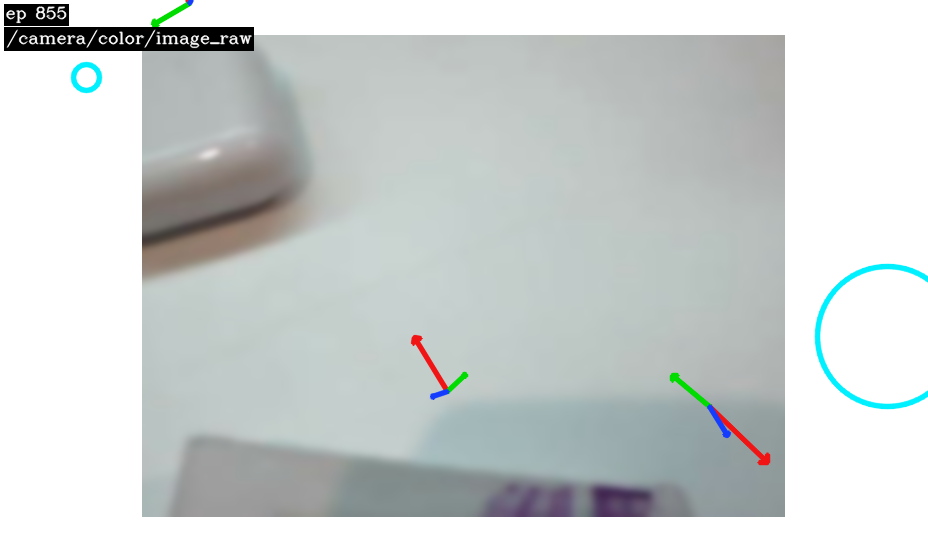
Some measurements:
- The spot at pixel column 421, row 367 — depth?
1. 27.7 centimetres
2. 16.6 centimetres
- 2.
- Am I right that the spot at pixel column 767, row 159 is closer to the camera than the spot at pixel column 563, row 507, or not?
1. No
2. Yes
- 1.
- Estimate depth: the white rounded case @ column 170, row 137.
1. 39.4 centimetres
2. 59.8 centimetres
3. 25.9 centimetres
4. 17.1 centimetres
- 4.
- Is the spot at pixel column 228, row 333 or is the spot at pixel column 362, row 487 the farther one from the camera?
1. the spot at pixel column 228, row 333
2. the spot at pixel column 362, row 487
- 1.
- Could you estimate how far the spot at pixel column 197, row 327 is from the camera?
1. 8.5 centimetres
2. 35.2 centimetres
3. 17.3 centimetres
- 3.
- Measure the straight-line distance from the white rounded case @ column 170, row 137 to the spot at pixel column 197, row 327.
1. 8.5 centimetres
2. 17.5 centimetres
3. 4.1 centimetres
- 3.
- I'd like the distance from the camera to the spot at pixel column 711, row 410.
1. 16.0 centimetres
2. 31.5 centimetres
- 1.
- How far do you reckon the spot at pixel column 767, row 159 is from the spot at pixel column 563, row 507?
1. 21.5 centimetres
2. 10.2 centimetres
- 2.
